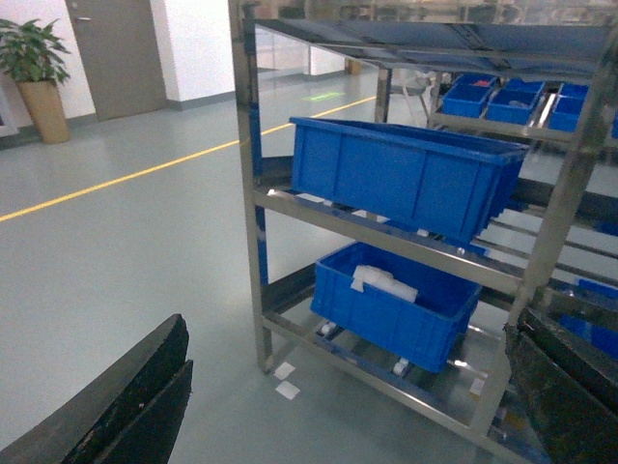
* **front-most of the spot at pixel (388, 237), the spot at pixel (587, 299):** The spot at pixel (587, 299).
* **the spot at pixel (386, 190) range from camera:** 81.7 cm.
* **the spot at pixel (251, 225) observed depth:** 102.8 cm.
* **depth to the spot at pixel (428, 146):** 73.7 cm.
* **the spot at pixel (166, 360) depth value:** 8.8 cm.
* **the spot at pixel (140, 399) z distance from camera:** 8.0 cm.
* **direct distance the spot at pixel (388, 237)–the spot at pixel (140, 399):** 73.0 cm.
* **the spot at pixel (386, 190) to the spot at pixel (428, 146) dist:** 12.7 cm.
